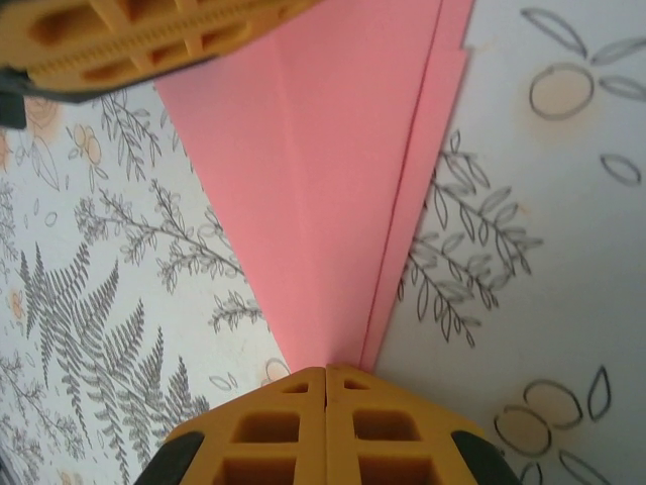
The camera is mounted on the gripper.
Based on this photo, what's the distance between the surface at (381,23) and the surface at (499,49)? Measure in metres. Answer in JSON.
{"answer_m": 0.022}

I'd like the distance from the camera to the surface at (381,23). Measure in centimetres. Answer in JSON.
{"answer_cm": 7.3}

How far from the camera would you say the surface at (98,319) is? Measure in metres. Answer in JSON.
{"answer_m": 0.158}

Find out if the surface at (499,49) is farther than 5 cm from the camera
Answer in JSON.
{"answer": true}

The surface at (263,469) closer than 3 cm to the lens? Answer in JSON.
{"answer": false}

